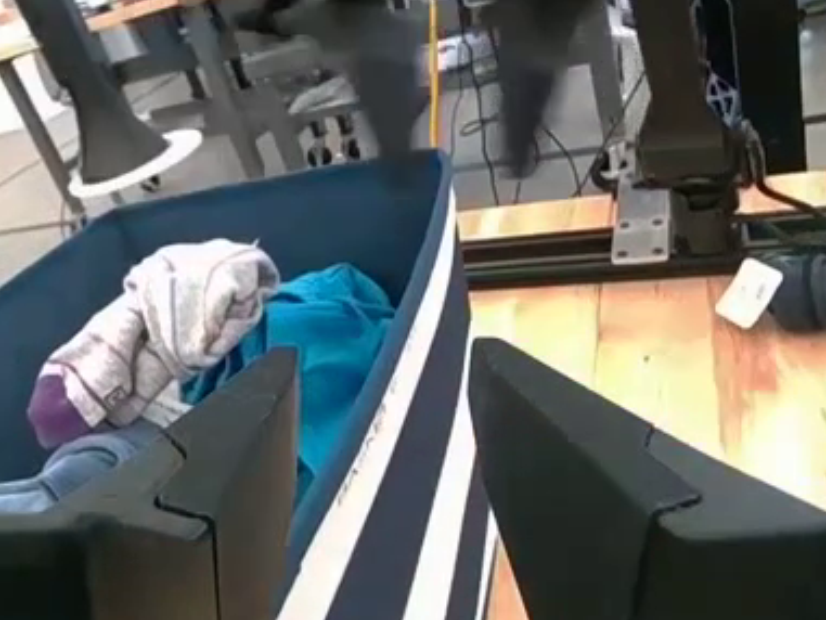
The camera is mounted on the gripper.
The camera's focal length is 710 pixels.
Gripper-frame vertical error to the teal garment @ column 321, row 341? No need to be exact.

0.11 metres down

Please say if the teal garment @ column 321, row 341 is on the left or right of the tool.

left

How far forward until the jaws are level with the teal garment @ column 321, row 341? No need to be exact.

0.23 metres

